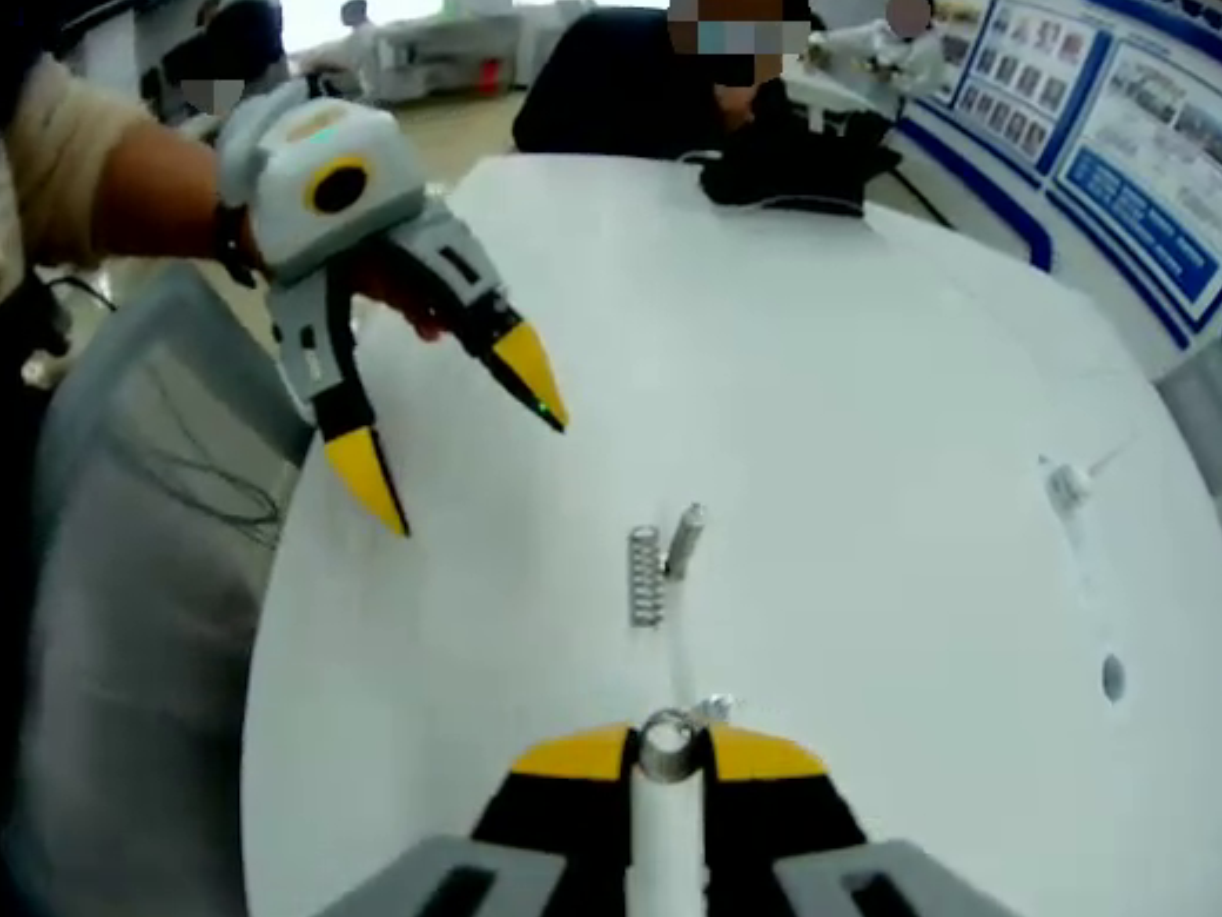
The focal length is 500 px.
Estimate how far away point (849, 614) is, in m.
0.262
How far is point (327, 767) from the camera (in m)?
0.172
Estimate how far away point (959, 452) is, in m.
0.349
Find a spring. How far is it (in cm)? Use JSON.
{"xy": [645, 546], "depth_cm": 26.1}
